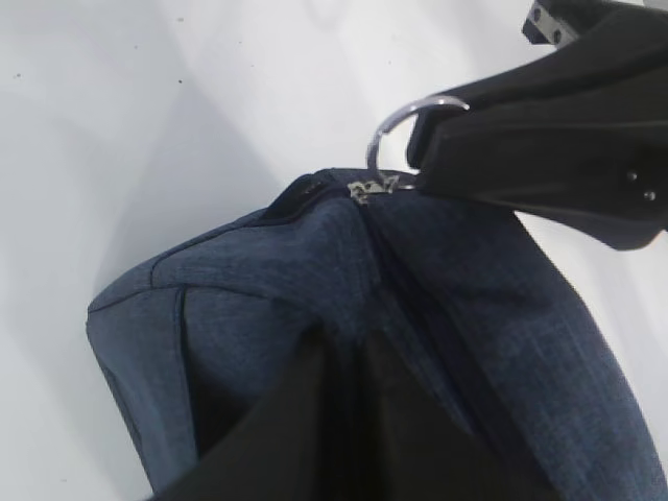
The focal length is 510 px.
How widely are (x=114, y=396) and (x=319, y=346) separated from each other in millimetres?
188

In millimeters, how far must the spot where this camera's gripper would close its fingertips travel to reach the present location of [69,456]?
193

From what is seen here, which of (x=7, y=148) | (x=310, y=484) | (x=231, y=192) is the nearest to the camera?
(x=310, y=484)

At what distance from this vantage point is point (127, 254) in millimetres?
270

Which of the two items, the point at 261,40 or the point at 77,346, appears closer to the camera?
the point at 77,346

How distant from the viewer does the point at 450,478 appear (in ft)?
0.214

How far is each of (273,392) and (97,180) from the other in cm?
21.7

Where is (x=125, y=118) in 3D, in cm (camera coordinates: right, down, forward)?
(-11.3, -6.2, 28.0)

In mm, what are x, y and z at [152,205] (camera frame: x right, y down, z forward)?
(-99, -16, 280)

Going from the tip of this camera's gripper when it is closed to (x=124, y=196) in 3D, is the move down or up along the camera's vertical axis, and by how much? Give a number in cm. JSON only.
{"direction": "up", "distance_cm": 5.1}

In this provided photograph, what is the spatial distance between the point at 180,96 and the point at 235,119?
3.4 centimetres

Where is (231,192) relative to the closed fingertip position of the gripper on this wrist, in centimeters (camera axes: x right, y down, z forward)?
(-6.3, -5.6, 18.3)

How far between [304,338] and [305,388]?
0.077 feet

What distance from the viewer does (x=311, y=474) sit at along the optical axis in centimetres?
6.7

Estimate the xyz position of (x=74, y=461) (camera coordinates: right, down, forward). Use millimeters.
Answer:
(-123, 108, 246)

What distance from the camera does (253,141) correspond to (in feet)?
1.034

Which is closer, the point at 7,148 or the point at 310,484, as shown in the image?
the point at 310,484

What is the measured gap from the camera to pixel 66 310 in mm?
253

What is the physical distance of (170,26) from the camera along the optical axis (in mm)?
299

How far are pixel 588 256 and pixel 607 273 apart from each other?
0.030 meters

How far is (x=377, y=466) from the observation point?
73 millimetres

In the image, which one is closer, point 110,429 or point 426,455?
point 426,455

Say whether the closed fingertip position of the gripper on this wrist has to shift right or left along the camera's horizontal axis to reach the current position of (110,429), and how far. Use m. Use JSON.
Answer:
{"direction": "left", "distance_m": 0.113}

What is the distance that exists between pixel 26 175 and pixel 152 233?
0.211ft

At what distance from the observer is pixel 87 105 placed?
27.1 centimetres

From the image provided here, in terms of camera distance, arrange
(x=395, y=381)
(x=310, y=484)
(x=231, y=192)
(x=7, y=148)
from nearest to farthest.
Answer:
1. (x=310, y=484)
2. (x=395, y=381)
3. (x=7, y=148)
4. (x=231, y=192)

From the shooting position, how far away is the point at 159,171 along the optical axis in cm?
28.5
